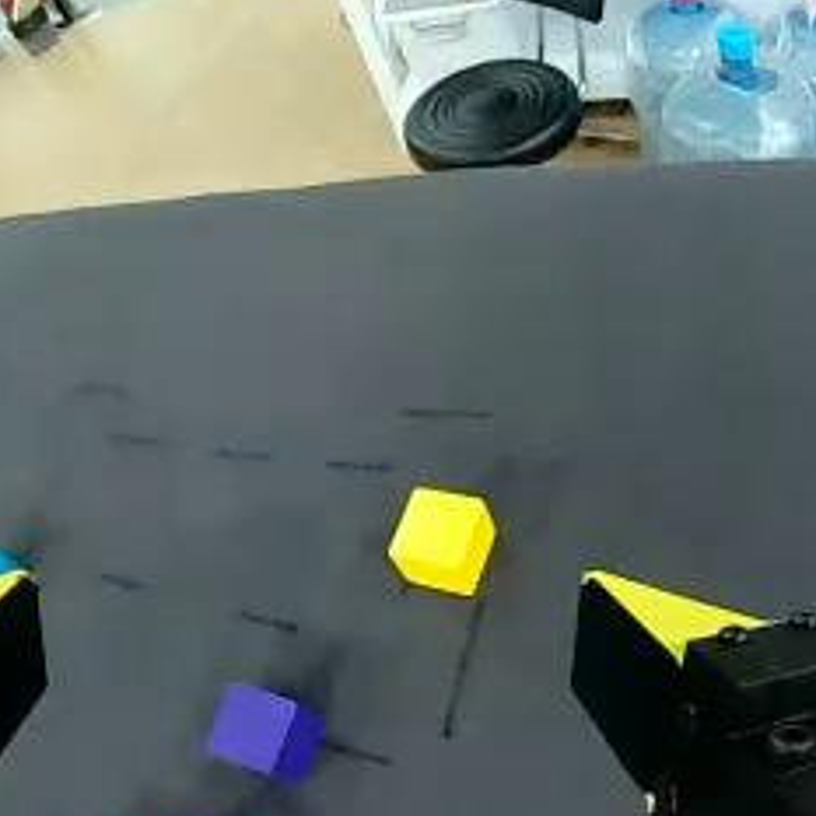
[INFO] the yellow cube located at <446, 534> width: 4 cm
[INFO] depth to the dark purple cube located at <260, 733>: 24 cm
